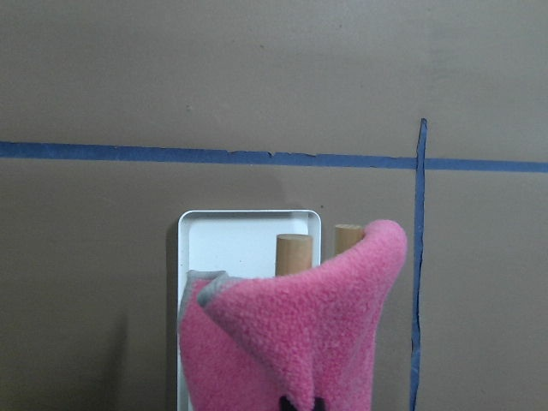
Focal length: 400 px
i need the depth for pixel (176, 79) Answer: About 274 millimeters.
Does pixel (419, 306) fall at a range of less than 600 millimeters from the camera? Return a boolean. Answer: True
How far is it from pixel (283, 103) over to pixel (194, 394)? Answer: About 207 millimeters.
